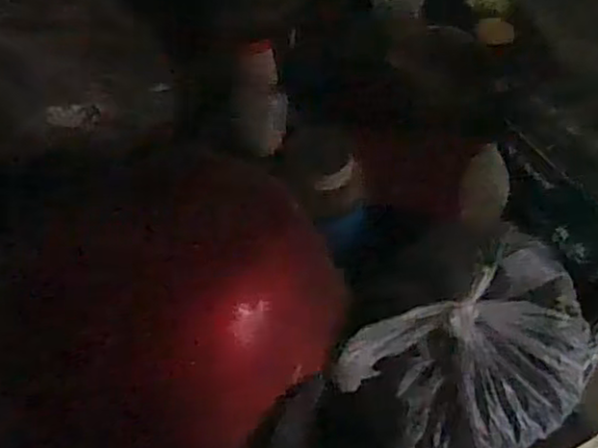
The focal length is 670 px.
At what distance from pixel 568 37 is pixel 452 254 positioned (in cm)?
47.2

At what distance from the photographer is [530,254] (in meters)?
0.489

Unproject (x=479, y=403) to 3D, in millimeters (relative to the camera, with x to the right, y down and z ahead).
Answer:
(125, 122, 447)

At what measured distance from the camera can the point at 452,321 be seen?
0.449 m

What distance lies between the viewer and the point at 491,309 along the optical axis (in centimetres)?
46.5

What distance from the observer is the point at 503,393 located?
1.479ft

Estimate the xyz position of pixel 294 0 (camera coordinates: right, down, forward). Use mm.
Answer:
(0, -205, 607)

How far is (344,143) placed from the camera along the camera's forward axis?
0.645 m

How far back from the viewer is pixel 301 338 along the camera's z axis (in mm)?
501

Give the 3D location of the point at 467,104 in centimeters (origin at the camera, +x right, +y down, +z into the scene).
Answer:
(17.4, -12.2, 65.2)

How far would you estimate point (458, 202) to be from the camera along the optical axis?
534mm

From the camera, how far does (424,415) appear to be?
1.487 feet

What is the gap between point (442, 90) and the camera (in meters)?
0.652

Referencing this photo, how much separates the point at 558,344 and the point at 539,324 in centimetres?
2.0
